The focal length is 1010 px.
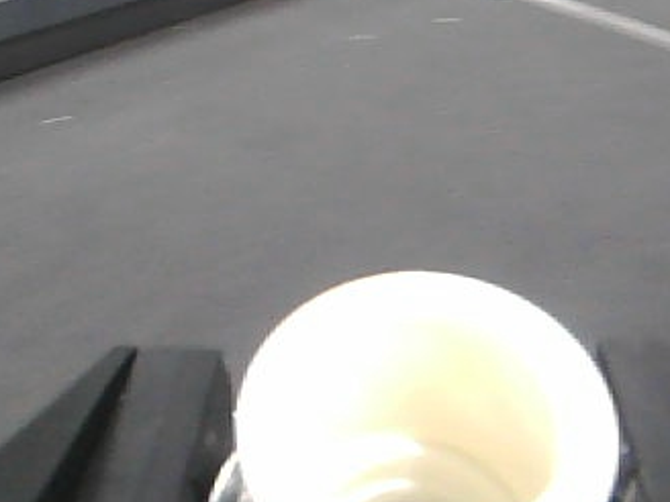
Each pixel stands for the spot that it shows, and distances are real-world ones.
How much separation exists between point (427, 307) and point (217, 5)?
40.48 inches

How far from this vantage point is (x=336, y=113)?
897mm

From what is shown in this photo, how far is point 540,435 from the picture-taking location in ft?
0.378

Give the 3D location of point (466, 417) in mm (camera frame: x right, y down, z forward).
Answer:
(17, 21, 133)

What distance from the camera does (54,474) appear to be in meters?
0.099

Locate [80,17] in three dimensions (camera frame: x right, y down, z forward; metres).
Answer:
(-0.251, -0.230, 0.990)

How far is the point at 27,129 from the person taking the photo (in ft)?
2.996

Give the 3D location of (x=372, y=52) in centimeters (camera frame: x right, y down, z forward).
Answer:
(3.8, -20.1, 100.7)

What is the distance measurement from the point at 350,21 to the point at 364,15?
0.020 metres

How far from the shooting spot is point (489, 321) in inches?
5.23

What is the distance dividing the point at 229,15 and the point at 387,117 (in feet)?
1.038

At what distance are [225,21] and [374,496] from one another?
1020mm

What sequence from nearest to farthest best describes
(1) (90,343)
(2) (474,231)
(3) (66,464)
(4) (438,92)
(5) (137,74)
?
(3) (66,464) < (1) (90,343) < (2) (474,231) < (4) (438,92) < (5) (137,74)

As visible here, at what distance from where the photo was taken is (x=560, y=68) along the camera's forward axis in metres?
0.945

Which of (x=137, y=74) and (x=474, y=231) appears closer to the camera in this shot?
(x=474, y=231)

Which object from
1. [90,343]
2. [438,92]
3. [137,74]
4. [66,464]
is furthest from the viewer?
[137,74]

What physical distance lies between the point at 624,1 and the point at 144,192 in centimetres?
58.5

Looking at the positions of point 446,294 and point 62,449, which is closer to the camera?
point 62,449

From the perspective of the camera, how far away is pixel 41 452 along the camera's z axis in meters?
0.103

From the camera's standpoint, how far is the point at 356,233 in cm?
74.0

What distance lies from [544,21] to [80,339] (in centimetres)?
61.7

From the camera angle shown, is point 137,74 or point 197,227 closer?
point 197,227

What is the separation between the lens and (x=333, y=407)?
0.129 metres
